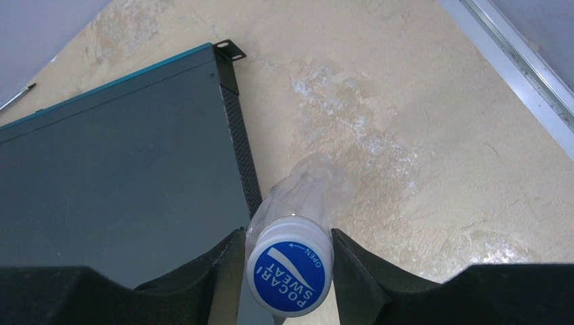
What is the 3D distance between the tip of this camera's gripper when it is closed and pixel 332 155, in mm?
168

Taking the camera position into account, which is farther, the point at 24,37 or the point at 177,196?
the point at 24,37

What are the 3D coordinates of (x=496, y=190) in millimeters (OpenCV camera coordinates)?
(185, 22, 263)

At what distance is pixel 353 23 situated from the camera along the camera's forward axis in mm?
300

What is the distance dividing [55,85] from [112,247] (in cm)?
25.3

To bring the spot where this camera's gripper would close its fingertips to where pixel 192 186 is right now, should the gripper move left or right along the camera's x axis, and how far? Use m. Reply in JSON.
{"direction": "left", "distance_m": 0.097}

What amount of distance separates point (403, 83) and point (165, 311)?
0.288m

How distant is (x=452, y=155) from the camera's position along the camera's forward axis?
273mm

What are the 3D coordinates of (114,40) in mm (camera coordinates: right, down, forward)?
(-230, -163, 377)

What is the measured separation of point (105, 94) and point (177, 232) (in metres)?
0.174

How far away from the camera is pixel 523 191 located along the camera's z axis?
0.845 feet

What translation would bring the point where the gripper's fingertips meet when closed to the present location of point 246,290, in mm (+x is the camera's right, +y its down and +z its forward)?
(-41, 80, 127)

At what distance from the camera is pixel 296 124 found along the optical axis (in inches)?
12.27

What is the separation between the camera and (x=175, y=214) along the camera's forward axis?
0.295 meters

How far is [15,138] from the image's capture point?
0.355m

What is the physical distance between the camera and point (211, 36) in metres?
0.341

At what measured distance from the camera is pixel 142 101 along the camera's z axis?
30.9 cm

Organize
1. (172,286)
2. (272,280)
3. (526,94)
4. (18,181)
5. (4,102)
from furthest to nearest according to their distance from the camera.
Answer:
(4,102) > (18,181) > (526,94) > (272,280) > (172,286)

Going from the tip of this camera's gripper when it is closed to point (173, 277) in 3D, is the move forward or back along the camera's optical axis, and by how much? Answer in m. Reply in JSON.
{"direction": "back", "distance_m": 0.064}

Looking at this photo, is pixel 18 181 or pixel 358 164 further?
pixel 18 181

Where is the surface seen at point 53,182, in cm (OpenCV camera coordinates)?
(-27.7, 1.9, 33.7)

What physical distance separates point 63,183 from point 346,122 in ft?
1.068

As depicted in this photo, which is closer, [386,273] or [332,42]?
[386,273]

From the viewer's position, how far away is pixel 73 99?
33.3cm

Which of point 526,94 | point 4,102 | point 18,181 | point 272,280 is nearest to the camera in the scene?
point 272,280

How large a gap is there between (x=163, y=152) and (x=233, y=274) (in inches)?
8.67

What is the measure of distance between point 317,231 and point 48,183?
369mm
